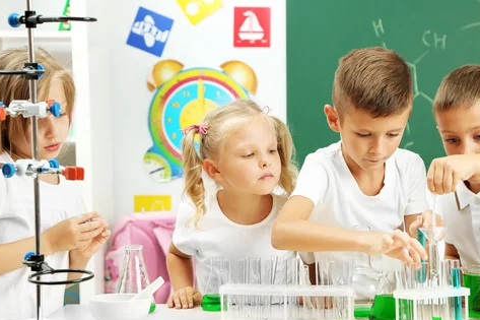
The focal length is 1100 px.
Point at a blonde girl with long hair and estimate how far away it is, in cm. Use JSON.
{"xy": [234, 197], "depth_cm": 217.5}
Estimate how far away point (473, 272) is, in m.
1.85
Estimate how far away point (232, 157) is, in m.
2.11
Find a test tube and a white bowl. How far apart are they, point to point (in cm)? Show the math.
Test tube: pixel (457, 284), depth ~ 178.7 cm
White bowl: pixel (119, 310), depth ~ 178.1 cm
Difference across the image ~ 55.2 cm
Depth difference = 178.7 - 178.1 = 0.6 cm
Total distance = sqrt(difference across the image**2 + depth difference**2) = sqrt(55.2**2 + 0.6**2) = 55.2 cm
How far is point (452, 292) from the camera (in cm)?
175.6
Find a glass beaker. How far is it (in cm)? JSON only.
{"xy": [134, 273], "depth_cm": 188.0}
